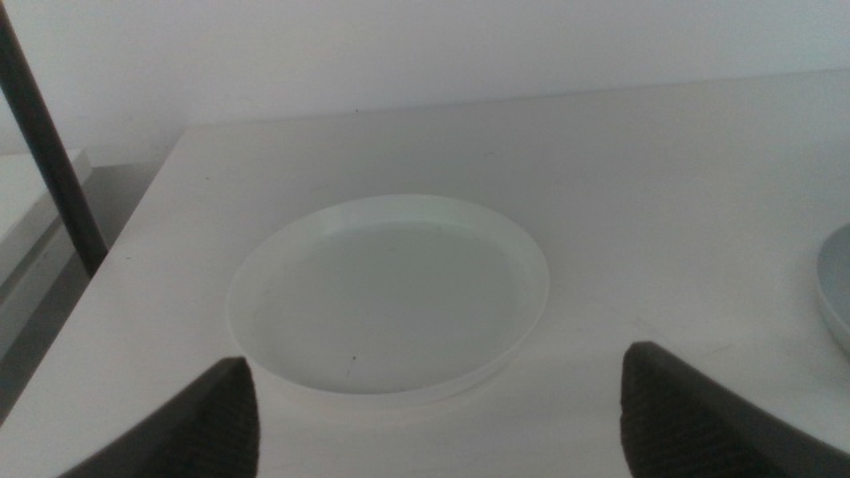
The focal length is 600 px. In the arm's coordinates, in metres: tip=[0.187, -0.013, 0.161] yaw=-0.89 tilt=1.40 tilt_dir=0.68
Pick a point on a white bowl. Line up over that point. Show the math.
White bowl: at (387, 292)
Going straight down, the gripper lands: below the image
Error right in the image ≈ -0.032 m
Error up in the image ≈ 0.211 m
Image right, in the arm's axes = (cos(yaw), sin(yaw)) = (cos(-0.89), sin(-0.89)) = (0.629, -0.777)
Image up, in the arm's axes = (-sin(yaw), cos(yaw)) = (0.777, 0.629)
Move = error right × image right + error up × image up = -0.032 × (0.629, -0.777) + 0.211 × (0.777, 0.629) = (0.144, 0.158) m
New position = tip + move = (0.187, -0.013) + (0.144, 0.158) = (0.331, 0.145) m
Length of the move = √(0.144² + 0.158²) = 0.214 m
Lined up before moving (within 0.02 m)? 0.214 ≥ 0.02, so no
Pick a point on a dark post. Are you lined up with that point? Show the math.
Dark post: at (48, 133)
Going straight down, the gripper lands: below the image
Error right in the image ≈ -0.242 m
Error up in the image ≈ 0.281 m
Image right, in the arm's axes = (cos(yaw), sin(yaw)) = (cos(-0.89), sin(-0.89)) = (0.629, -0.777)
Image up, in the arm's axes = (-sin(yaw), cos(yaw)) = (0.777, 0.629)
Move = error right × image right + error up × image up = -0.242 × (0.629, -0.777) + 0.281 × (0.777, 0.629) = (0.066, 0.365) m
New position = tip + move = (0.187, -0.013) + (0.066, 0.365) = (0.253, 0.352) m
Length of the move = √(0.066² + 0.365²) = 0.371 m
Lined up (within 0.02 m)? 0.371 ≥ 0.02, so no
